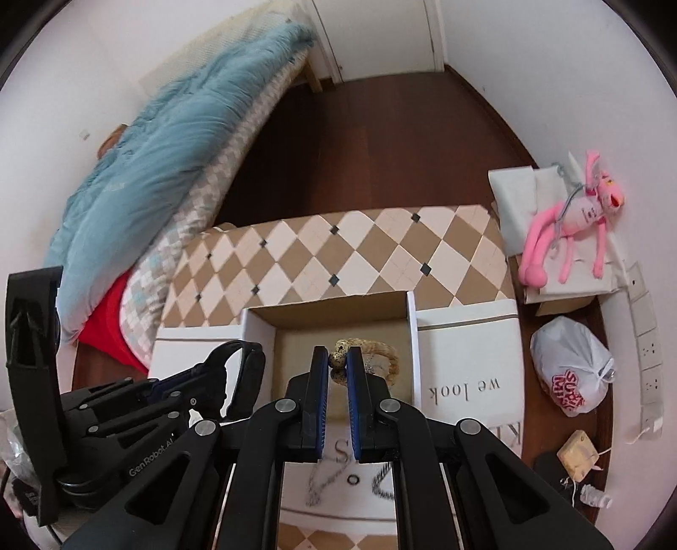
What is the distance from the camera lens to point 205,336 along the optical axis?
1.208 ft

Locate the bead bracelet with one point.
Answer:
[381,353]

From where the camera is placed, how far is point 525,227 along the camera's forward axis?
0.545 m

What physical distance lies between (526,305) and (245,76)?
1244mm

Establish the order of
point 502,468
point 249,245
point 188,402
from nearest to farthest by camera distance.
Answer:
point 502,468 < point 188,402 < point 249,245

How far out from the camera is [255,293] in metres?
0.375

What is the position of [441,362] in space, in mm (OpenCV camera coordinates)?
(117, 83, 265)

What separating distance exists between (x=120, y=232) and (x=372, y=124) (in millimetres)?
1350

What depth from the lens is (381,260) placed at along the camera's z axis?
13.43 inches

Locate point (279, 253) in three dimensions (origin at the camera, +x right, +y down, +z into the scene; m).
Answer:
(-0.089, -0.053, 0.395)

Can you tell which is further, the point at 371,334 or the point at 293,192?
the point at 293,192

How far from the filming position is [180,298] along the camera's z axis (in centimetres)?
41.9

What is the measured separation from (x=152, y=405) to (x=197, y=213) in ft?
1.812

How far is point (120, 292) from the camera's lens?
1.366 feet

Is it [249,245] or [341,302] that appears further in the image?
[249,245]

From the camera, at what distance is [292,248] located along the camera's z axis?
39.2cm

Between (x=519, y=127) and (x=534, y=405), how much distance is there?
1127 millimetres

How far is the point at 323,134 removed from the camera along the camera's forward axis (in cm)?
132.6
